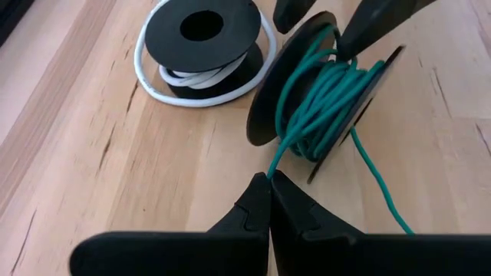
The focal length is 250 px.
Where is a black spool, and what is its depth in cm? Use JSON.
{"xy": [202, 34], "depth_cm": 15.1}
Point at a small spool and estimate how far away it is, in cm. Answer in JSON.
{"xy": [261, 129], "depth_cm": 11.3}
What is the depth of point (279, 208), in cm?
7.8
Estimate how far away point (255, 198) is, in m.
0.08
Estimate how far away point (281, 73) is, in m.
0.10
